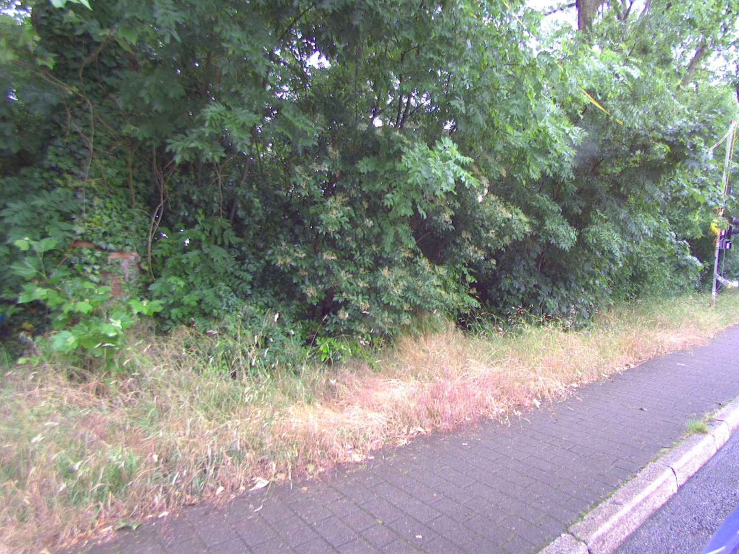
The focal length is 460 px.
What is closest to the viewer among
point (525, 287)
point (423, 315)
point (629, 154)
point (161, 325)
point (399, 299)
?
point (161, 325)

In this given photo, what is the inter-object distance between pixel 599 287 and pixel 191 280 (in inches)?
351

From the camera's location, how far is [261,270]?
4.88 metres

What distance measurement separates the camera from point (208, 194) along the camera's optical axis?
14.2 feet

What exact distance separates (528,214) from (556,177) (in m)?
0.73

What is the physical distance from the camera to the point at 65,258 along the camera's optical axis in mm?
3883

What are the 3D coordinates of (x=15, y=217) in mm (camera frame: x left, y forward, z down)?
(2558, 3427, -417)

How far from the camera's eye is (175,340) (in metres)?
4.16

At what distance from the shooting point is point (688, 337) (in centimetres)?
820

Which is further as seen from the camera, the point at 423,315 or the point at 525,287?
the point at 525,287

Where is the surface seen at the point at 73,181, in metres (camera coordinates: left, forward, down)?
(2.32, 3.71, -0.72)

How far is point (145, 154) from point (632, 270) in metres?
11.3

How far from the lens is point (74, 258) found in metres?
3.91

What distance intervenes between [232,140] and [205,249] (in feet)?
3.79

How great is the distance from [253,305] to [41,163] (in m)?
2.11

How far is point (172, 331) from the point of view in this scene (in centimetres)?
437

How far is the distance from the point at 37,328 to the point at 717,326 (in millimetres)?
12879

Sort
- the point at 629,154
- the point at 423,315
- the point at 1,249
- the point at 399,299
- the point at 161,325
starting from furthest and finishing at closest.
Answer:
the point at 629,154
the point at 423,315
the point at 399,299
the point at 161,325
the point at 1,249

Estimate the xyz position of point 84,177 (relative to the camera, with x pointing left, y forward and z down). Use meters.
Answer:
(2.37, 3.94, -0.80)

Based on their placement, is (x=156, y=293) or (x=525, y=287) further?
(x=525, y=287)

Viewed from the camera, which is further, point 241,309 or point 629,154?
point 629,154

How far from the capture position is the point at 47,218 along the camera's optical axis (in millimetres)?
3682

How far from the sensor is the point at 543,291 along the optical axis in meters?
8.15
